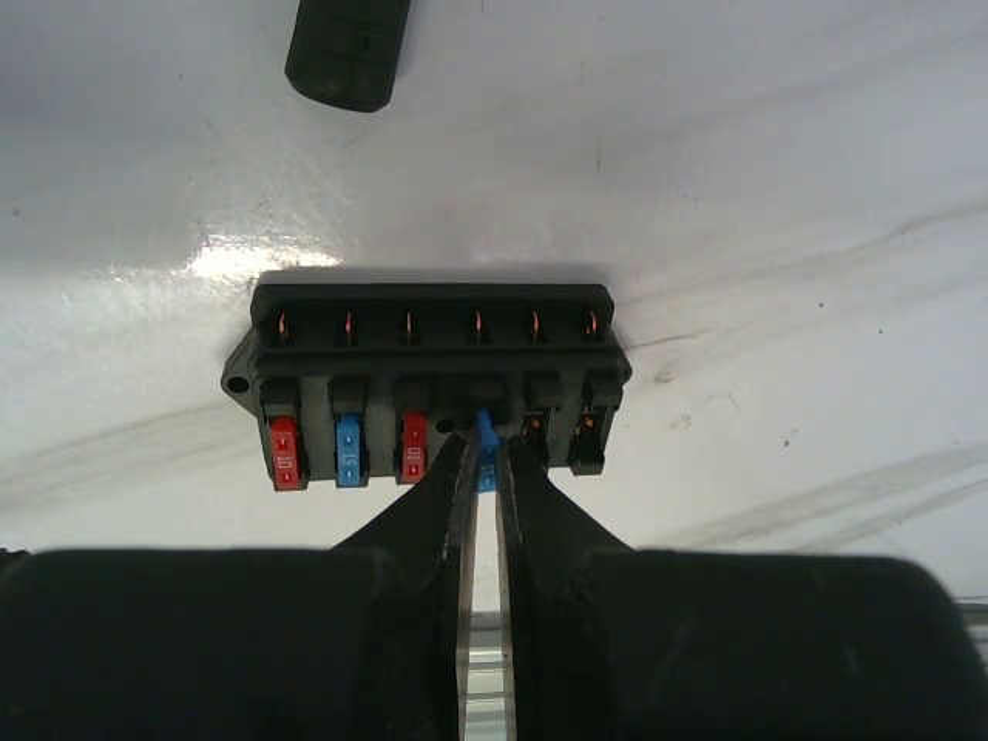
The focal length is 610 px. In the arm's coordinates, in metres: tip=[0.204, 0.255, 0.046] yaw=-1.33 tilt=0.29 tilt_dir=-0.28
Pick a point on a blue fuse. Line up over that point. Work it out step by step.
Blue fuse: at (348, 428)
Going straight down, the gripper lands at: (471, 427)
Gap right in the image ≈ -0.029 m
Gap up in the image ≈ 0.010 m
Image right, in the arm's axes = (cos(yaw), sin(yaw)) = (cos(-1.33), sin(-1.33)) = (0.238, -0.971)
Image up, in the arm's axes = (-sin(yaw), cos(yaw)) = (0.971, 0.238)
Move = gap right · image right + gap up · image up = -0.029 · (0.238, -0.971) + 0.010 · (0.971, 0.238) = (0.003, 0.031) m
New position = tip + move = (0.204, 0.255) + (0.003, 0.031) = (0.207, 0.286) m
Distance to move = √(0.003² + 0.031²) = 0.031 m
Lined up before moving (within 0.02 m)? 0.031 ≥ 0.02, so no
